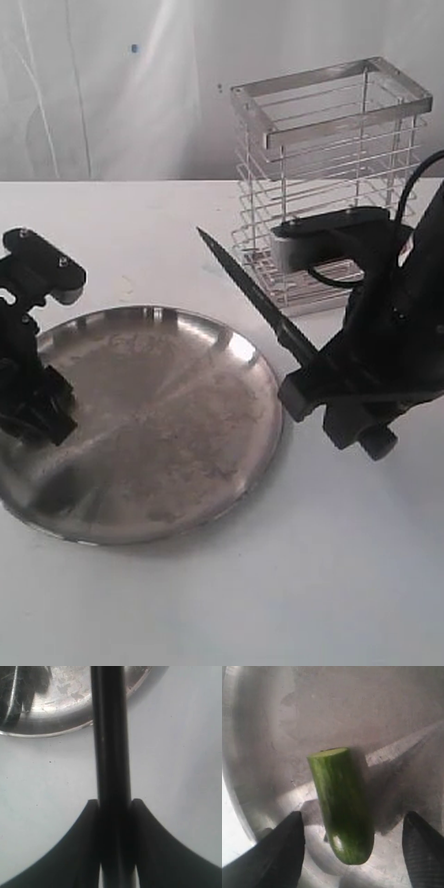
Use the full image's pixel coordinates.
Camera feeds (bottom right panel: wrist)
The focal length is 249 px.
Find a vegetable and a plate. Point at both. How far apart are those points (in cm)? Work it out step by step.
Vegetable: at (343, 805), depth ≈ 12.2 cm
Plate: at (417, 728), depth ≈ 14.4 cm
Offset across the image ≈ 5.8 cm
Depth offset = 14.4 - 12.2 = 2.2 cm
Distance = √(offset across the image² + depth offset²) = √(5.8² + 2.2²) = 6.2 cm
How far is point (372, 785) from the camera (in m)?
0.145
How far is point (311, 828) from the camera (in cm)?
14.8
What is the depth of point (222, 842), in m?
0.155
